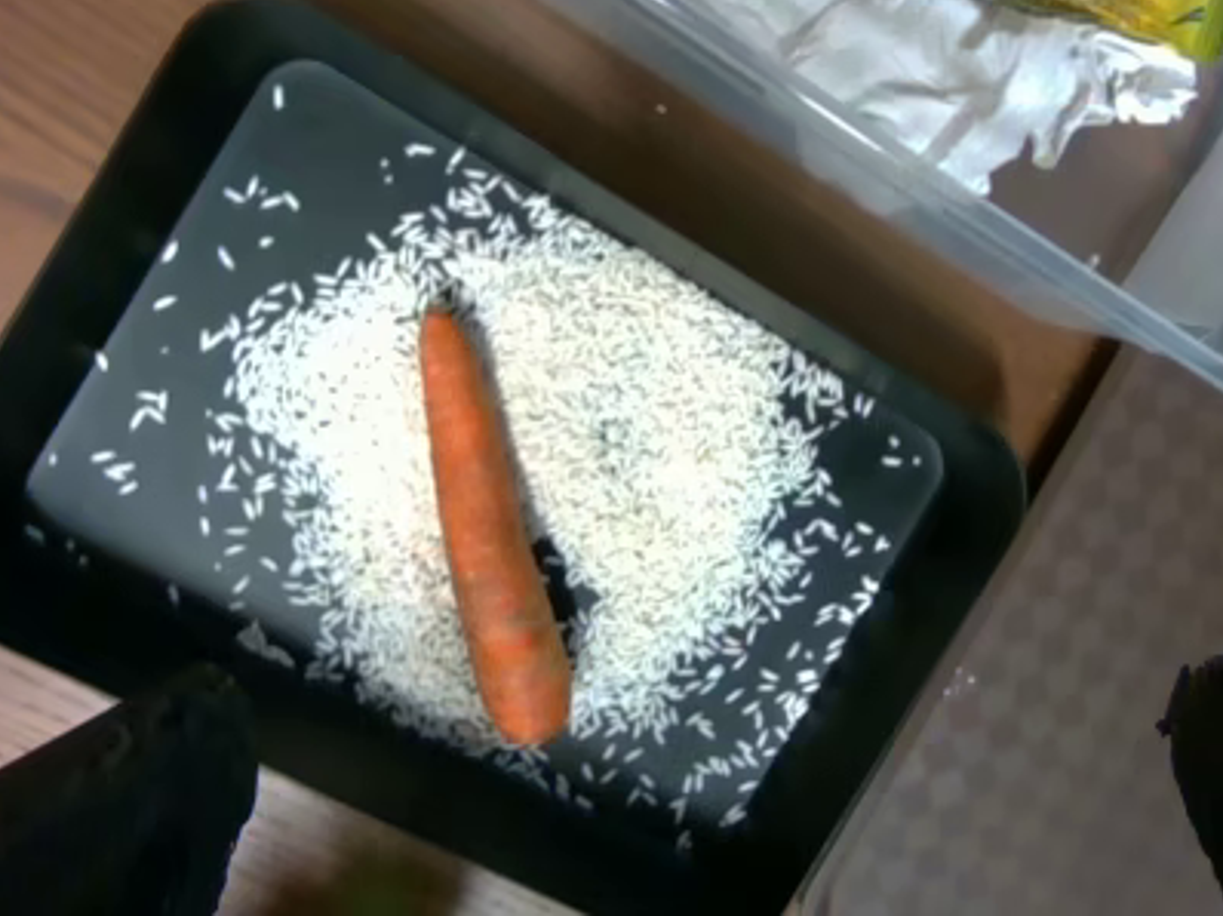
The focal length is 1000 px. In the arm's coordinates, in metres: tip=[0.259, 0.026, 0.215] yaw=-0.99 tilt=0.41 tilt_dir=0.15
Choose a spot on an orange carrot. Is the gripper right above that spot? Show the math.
Orange carrot: at (517, 650)
Going straight down, the gripper lands at: (572, 414)
Gap right in the image: about -0.018 m
Gap up in the image: about -0.066 m
Image right, in the arm's axes = (cos(yaw), sin(yaw)) = (cos(-0.99), sin(-0.99)) = (0.549, -0.836)
Image up, in the arm's axes = (-sin(yaw), cos(yaw)) = (0.836, 0.549)
Move = gap right * image right + gap up * image up = -0.018 * (0.549, -0.836) + (-0.066) * (0.836, 0.549) = (-0.065, -0.021) m
New position = tip + move = (0.259, 0.026) + (-0.065, -0.021) = (0.194, 0.005) m
Length of the move = sqrt((-0.065)^2 + (-0.021)^2) = 0.068 m
Lined up (within 0.02 m)? 0.068 >= 0.02, so no
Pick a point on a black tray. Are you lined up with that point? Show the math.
Black tray: at (59, 567)
Going straight down, the gripper lands at: (572, 414)
Gap right in the image: about -0.152 m
Gap up in the image: about -0.044 m
Image right, in the arm's axes = (cos(yaw), sin(yaw)) = (cos(-0.99), sin(-0.99)) = (0.549, -0.836)
Image up, in the arm's axes = (-sin(yaw), cos(yaw)) = (0.836, 0.549)
Move = gap right * image right + gap up * image up = -0.152 * (0.549, -0.836) + (-0.044) * (0.836, 0.549) = (-0.120, 0.103) m
New position = tip + move = (0.259, 0.026) + (-0.120, 0.103) = (0.139, 0.129) m
Length of the move = sqrt((-0.120)^2 + 0.103^2) = 0.158 m
Lined up (within 0.02 m)? 0.158 >= 0.02, so no
